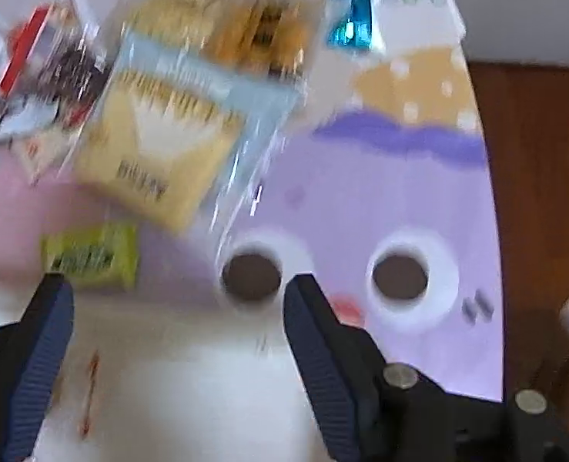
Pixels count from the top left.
Is the surface at 134,11 nearer than 90 cm to the camera or not? Format: JSON
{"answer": true}

Compute the depth of the surface at 74,133 in camera coordinates. (Unit: cm) A rough figure will do. Format: JSON
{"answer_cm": 35}

How far does the green packet located at 92,256 lie from the point of view of this shot? (Unit: cm) A rough figure will do. Format: JSON
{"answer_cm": 30}

I want to know how far the green packet located at 92,256 is from the surface at 74,133. (Unit: cm) A rough figure will do. Format: JSON
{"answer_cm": 11}

From the viewpoint of this shot, is the surface at 225,45 under 25 cm away? Format: JSON
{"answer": false}

distance from camera to the surface at 32,57? (Unit: cm) A rough figure will do. Format: JSON
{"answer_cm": 32}

What distance separates the surface at 18,31 from the camera? (Unit: cm) A rough figure will do. Format: JSON
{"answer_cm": 32}

Please tell me the depth of the surface at 266,241 as seen from the camera. (Unit: cm) A rough figure will do. Format: JSON
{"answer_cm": 33}

